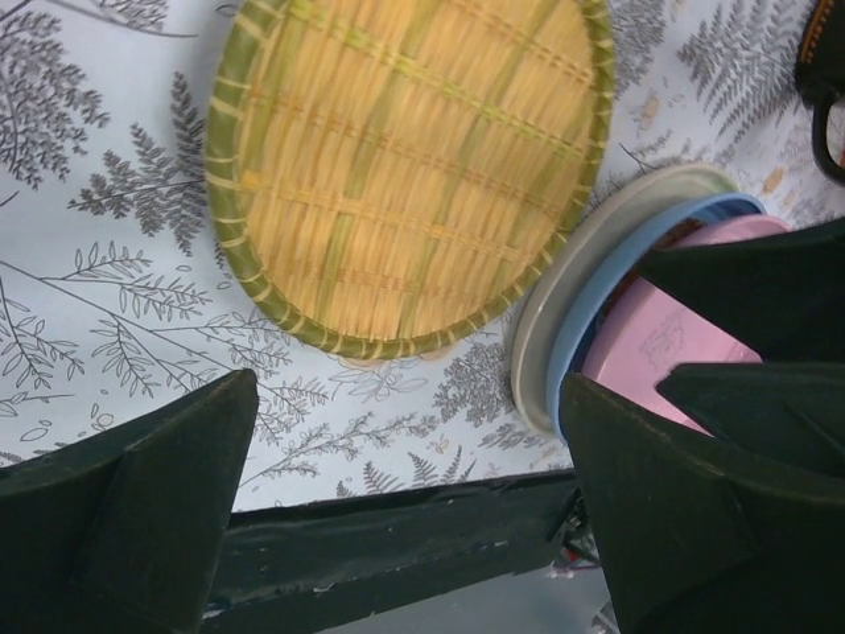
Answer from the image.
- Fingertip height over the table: 91 mm
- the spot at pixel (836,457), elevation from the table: 163 mm
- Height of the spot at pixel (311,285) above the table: 17 mm
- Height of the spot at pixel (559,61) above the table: 16 mm
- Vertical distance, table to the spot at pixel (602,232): 16 mm
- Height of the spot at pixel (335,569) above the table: 0 mm
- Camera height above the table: 187 mm
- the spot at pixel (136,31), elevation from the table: 0 mm
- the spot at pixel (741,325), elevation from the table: 95 mm
